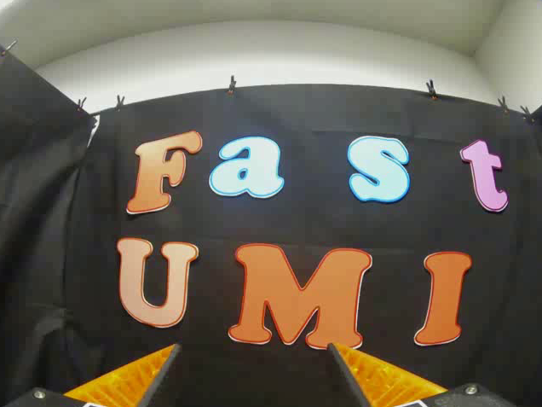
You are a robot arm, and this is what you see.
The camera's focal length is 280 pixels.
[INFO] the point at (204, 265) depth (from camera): 29.7 inches
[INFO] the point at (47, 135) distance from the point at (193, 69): 37.6 inches
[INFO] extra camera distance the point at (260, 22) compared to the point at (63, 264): 29.6 inches
